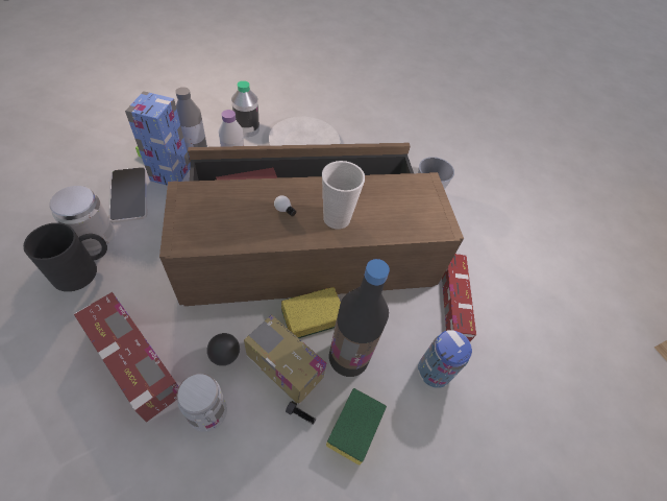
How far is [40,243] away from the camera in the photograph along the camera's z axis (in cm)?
77.9

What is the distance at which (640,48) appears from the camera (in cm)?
163.5

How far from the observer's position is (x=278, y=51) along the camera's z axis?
1378mm

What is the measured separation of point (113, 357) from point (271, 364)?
255 mm

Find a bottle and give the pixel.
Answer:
(246, 109)

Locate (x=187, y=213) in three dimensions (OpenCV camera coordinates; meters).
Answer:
(-0.259, -0.065, 0.743)

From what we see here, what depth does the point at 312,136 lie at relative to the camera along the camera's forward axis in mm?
1141

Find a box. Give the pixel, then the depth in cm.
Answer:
(285,358), 69.8 cm

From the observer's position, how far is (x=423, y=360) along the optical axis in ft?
2.46

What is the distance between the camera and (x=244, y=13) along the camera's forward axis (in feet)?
4.94

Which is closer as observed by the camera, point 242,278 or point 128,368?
point 128,368

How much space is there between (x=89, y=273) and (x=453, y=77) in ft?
3.96

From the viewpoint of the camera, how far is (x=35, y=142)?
103.5cm

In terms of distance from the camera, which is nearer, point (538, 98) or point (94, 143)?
point (94, 143)

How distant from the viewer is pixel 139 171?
1.00m

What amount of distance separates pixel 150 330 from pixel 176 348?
0.208 ft

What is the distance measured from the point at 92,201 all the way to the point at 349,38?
1.07 metres

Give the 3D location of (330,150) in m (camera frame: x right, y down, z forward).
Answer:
(-0.006, -0.217, 0.917)

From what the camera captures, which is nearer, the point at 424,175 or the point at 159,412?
the point at 159,412

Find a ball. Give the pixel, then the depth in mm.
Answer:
(223,349), 718 mm
